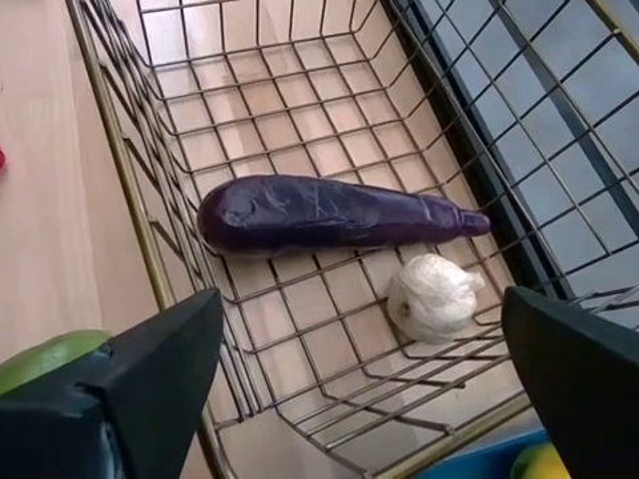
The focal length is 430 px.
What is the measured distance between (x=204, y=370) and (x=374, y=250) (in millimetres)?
177

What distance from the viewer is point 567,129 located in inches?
60.28

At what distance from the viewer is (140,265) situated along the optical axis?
0.232m

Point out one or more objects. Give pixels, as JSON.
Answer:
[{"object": "wire basket", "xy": [290, 80]}]

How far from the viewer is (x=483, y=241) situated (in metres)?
0.282

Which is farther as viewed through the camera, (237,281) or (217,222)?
(237,281)

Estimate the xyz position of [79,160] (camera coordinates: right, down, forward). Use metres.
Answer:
(-0.139, -0.046, 0.249)

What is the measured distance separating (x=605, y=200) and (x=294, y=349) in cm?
157.3

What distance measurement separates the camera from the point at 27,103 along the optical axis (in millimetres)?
256

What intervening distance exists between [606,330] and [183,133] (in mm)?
251

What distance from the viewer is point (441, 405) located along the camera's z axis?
0.236 m

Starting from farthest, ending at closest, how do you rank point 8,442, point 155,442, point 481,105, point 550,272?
point 481,105 → point 550,272 → point 155,442 → point 8,442

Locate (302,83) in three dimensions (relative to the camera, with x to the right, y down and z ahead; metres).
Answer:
(-0.012, -0.111, 0.308)

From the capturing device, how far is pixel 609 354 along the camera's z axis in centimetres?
7.3

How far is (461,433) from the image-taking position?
0.370ft

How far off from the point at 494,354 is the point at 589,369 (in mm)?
188

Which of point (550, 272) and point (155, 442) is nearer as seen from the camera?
point (155, 442)

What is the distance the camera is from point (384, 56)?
334 millimetres
